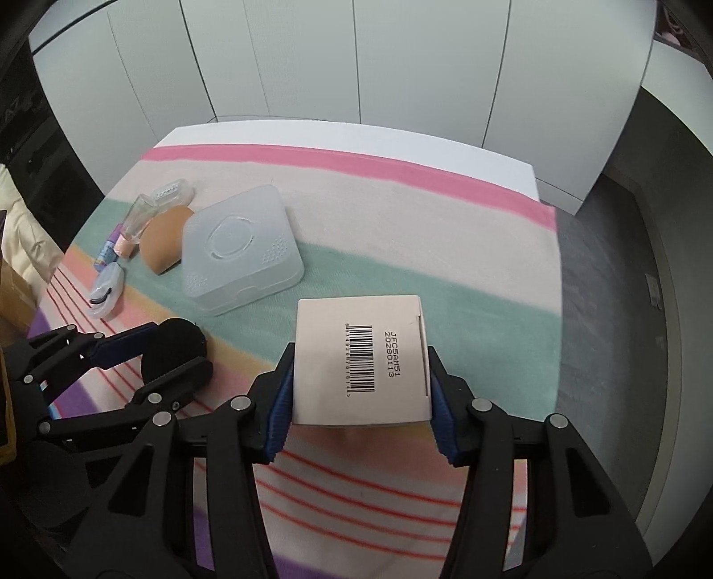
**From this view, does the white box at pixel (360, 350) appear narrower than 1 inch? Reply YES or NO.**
NO

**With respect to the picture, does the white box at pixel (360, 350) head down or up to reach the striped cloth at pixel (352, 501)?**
down

